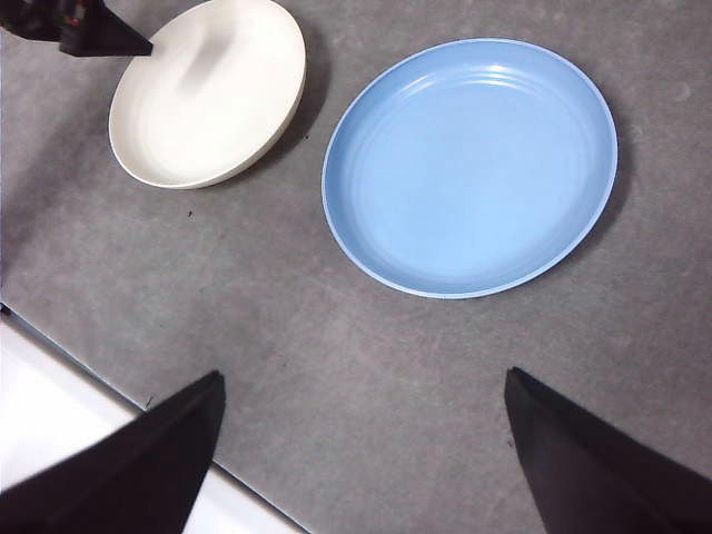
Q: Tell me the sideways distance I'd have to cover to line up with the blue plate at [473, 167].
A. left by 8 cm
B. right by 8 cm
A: B
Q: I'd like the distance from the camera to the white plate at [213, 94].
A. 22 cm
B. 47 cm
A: B
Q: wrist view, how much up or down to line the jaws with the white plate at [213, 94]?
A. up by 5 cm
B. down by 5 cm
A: A
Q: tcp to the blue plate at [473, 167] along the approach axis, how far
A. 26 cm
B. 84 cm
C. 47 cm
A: A
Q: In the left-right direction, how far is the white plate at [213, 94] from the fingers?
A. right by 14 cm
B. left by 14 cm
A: B
